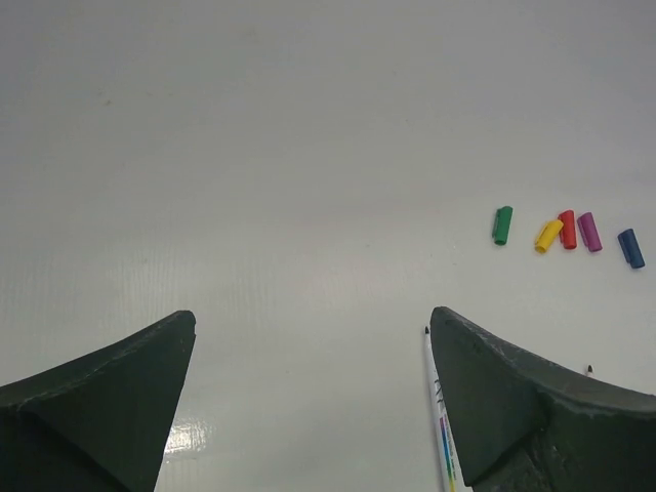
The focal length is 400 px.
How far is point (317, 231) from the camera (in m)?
0.359
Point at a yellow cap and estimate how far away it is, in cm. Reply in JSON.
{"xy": [551, 228], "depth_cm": 39.7}
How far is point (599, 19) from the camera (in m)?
0.586
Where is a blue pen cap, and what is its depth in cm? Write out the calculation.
Position in the image: (627, 240)
Edge pixels: (624, 231), (637, 268)
Size in the image = sqrt((637 - 624)^2 + (268 - 231)^2) = 39 px
True size: about 4.0 cm
Depth = focal length * true size / size in the image = 400 * 4.0 / 39 = 41.0 cm
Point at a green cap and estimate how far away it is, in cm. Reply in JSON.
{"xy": [504, 214], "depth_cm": 39.4}
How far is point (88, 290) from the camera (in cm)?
30.3
